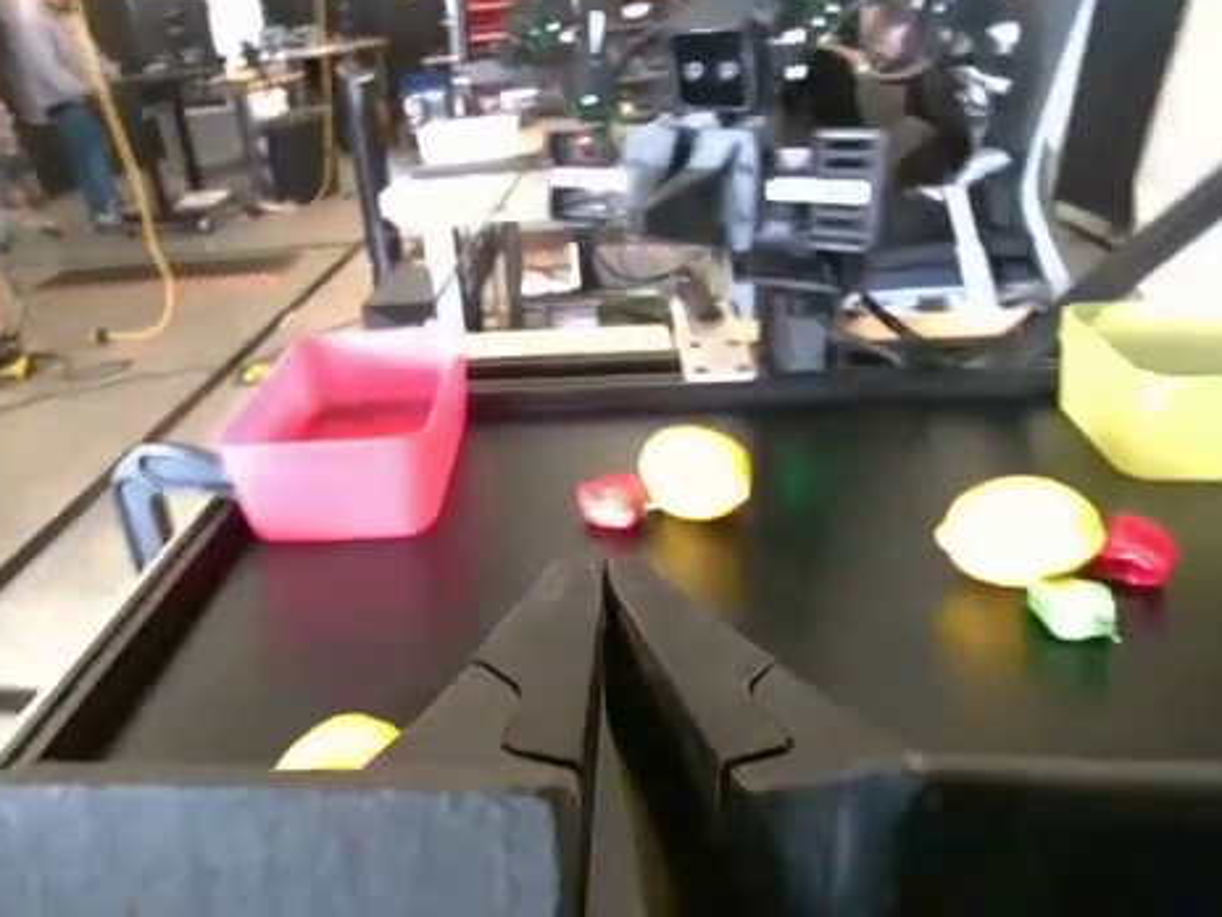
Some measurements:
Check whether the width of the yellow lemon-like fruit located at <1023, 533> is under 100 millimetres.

Yes

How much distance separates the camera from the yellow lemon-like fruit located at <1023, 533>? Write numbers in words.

Three hundred ninety-six millimetres

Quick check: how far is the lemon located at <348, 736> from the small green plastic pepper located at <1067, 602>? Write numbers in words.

Three hundred twelve millimetres

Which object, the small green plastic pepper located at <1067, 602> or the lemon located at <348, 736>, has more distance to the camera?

The small green plastic pepper

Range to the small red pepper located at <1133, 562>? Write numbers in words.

Three hundred ninety-five millimetres

